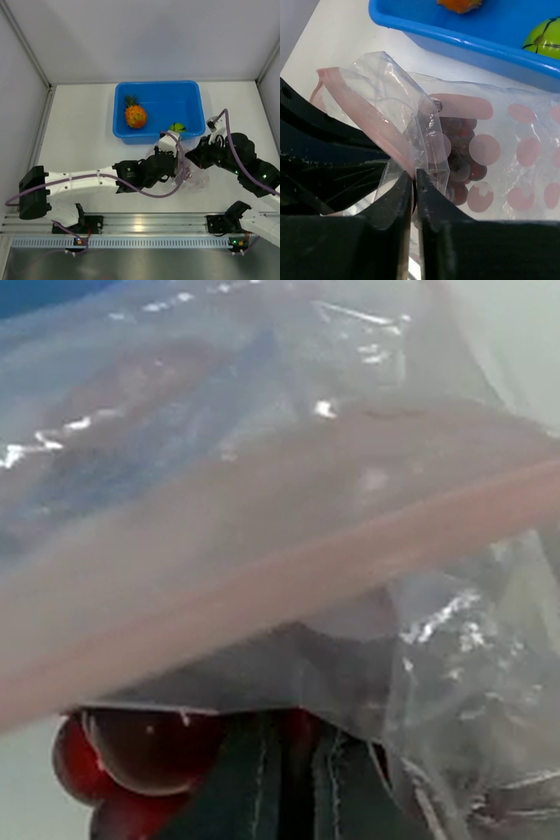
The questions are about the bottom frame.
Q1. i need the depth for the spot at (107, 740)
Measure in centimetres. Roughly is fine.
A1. 14

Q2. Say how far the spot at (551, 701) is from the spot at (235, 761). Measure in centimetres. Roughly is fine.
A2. 5

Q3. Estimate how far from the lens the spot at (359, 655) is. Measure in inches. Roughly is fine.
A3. 5

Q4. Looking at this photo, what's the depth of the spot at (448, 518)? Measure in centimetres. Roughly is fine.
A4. 10

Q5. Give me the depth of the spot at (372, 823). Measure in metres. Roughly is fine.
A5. 0.10

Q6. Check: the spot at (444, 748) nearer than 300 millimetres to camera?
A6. yes

